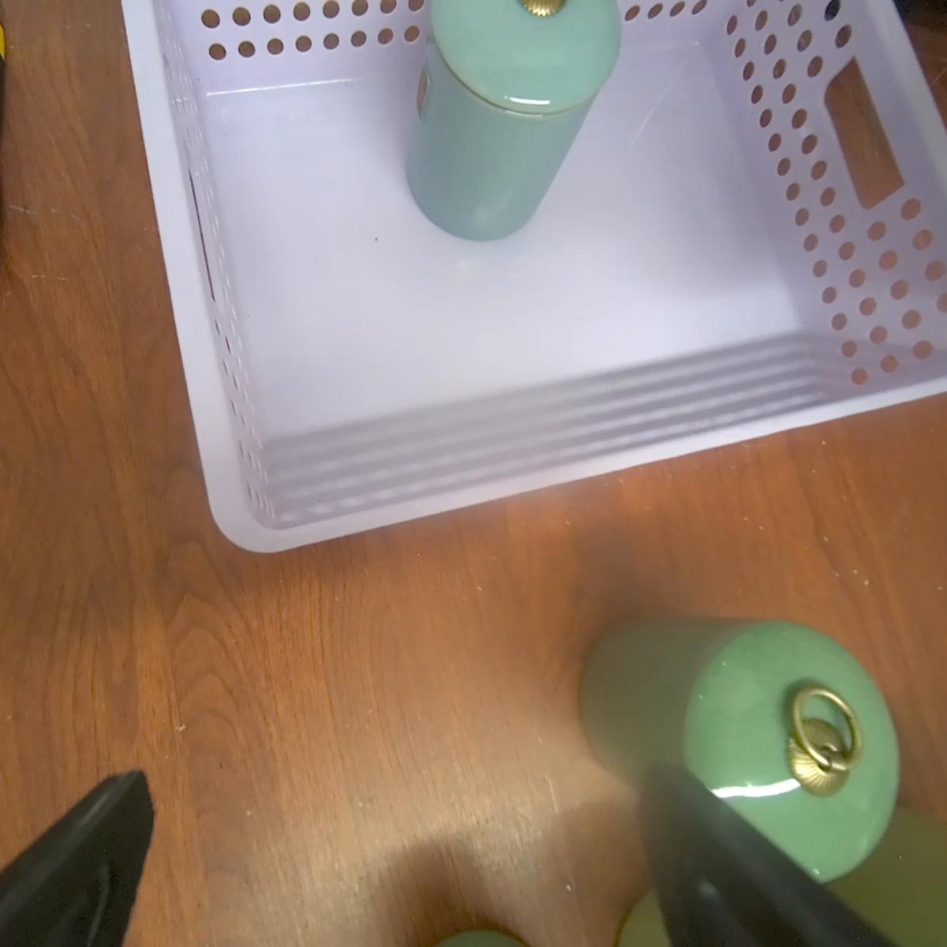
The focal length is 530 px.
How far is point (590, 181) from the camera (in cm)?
30.5
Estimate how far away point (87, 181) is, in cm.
27.3
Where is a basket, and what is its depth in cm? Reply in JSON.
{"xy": [735, 287], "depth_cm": 30.5}
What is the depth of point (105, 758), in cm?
23.0
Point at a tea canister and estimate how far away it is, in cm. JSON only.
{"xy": [518, 67], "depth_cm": 20.9}
